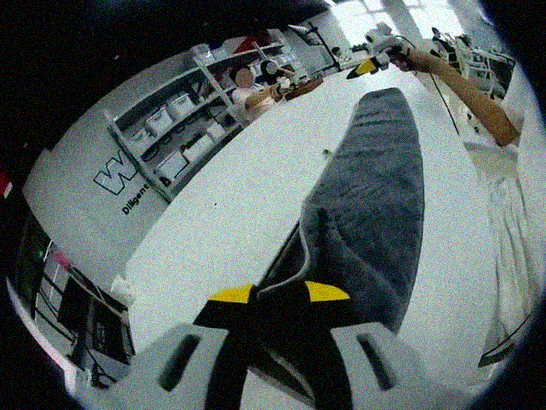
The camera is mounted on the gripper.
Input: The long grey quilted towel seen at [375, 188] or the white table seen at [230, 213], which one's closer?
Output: long grey quilted towel
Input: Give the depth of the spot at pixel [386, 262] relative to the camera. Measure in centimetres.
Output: 14.7
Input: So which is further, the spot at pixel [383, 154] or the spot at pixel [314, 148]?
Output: spot at pixel [314, 148]
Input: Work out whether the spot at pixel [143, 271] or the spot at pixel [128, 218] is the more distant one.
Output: spot at pixel [128, 218]
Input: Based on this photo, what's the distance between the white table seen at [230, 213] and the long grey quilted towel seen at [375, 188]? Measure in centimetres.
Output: 30.9
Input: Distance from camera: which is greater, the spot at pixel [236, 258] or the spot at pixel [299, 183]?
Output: spot at pixel [299, 183]
